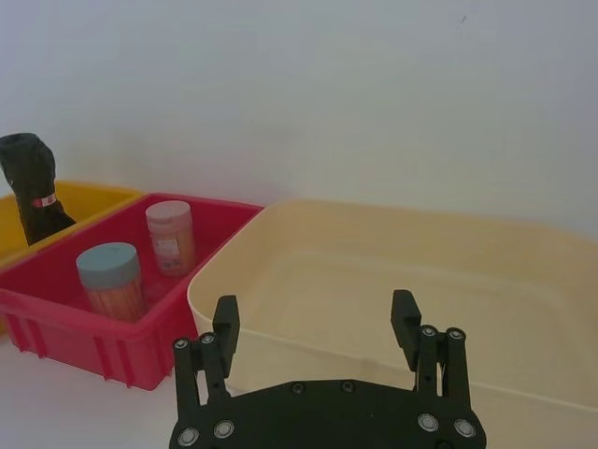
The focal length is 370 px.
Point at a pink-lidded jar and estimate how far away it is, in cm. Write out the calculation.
Pixel: (169, 217)
Endpoints: (166, 201), (178, 275)
Size in the image = √((178 - 166)² + (275 - 201)²) = 75 px
Real size ≈ 9.0 cm
Distance from the camera = focal length · real size / size in the image = 370 · 9.0 / 75 = 44.4 cm
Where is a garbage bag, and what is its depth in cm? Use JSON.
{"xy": [28, 163], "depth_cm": 40.2}
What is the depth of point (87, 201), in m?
0.545
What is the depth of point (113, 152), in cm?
53.6
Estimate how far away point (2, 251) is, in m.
0.492
